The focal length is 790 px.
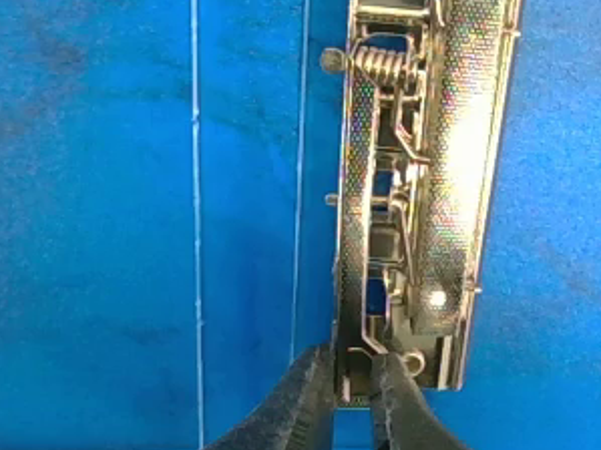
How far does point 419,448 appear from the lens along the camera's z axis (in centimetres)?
9.3

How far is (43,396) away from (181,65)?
74mm

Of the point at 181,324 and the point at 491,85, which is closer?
the point at 491,85

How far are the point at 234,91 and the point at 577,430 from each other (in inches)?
4.16

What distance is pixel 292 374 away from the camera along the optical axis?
0.432ft

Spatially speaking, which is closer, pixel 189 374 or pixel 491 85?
pixel 491 85

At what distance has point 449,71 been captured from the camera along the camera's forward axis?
0.431 ft

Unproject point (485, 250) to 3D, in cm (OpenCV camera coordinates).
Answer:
(3.6, 0.5, 15.0)

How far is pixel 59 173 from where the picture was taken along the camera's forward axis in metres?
0.14

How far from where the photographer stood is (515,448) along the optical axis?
17.1 centimetres

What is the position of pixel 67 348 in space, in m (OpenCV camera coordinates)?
(-0.045, 0.024, 0.159)

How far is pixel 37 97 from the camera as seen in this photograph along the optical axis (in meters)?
0.14

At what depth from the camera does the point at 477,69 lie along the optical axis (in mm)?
132

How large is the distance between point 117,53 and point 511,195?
7.5cm

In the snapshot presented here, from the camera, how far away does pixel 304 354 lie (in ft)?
0.47

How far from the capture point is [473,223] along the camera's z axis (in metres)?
0.14

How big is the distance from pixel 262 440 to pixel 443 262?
0.06 m

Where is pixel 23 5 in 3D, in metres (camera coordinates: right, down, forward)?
(-0.045, -0.035, 0.135)

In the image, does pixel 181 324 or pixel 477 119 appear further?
pixel 181 324

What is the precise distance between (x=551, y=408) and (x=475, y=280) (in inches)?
1.65
